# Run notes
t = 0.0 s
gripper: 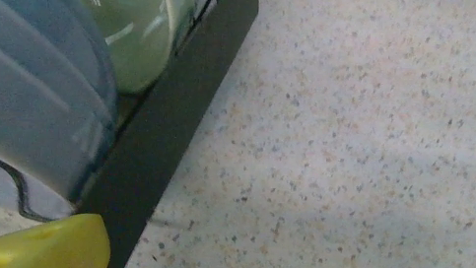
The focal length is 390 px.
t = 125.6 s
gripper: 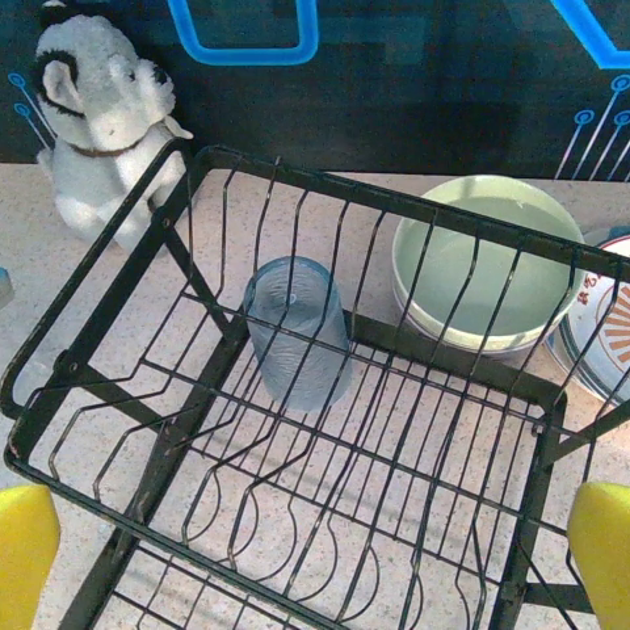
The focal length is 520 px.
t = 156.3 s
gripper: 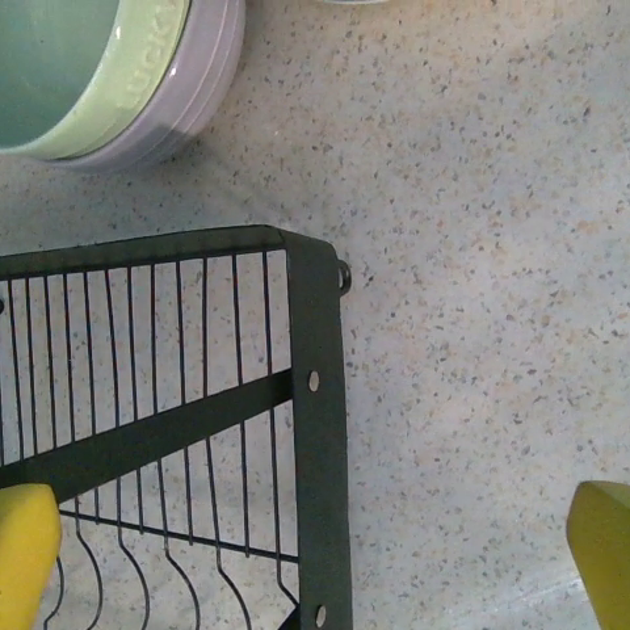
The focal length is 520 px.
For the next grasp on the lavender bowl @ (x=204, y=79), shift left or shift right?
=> left
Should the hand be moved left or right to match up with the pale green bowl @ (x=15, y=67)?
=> left
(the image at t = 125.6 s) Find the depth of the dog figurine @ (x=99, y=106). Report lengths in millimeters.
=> 437 mm
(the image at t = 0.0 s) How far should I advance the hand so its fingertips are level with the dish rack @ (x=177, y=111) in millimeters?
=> 77 mm
